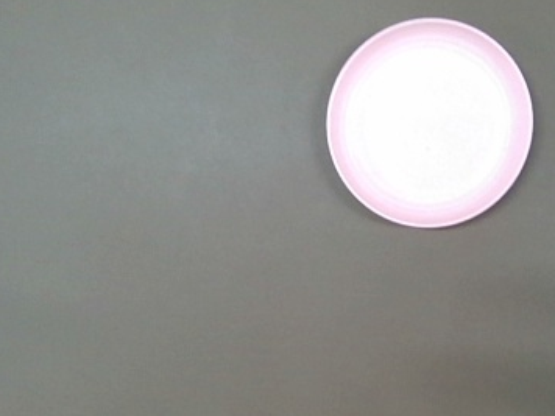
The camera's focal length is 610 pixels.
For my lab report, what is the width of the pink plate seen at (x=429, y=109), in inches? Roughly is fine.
Just about 8 inches.
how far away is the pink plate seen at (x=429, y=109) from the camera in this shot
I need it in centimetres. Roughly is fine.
Maybe 60 centimetres.
